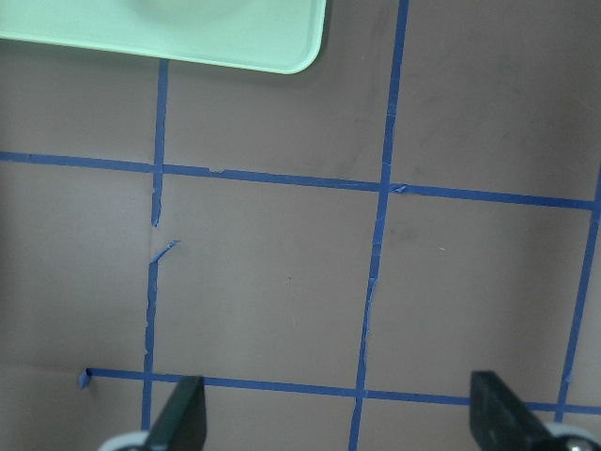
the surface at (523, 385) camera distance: 50.1cm
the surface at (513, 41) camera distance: 44.8cm
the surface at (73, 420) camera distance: 50.4cm
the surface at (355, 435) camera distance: 50.9cm
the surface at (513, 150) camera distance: 46.4cm
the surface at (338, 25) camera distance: 44.6cm
